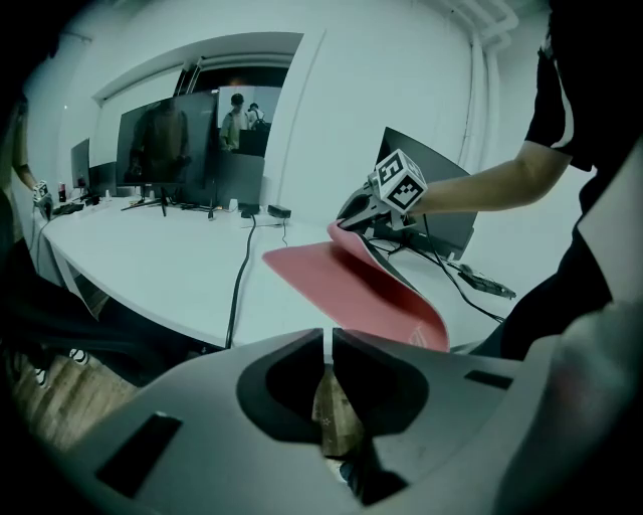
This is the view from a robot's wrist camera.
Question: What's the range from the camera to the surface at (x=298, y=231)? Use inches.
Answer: 22.4 in

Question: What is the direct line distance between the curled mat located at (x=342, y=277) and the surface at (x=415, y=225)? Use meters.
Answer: 0.480 m

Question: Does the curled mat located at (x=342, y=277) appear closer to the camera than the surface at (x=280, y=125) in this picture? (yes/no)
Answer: yes

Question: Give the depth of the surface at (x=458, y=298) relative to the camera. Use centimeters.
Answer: 37.9 cm

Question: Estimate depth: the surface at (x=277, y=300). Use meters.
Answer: 0.228 m

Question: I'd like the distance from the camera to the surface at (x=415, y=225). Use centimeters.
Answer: 59.6 cm

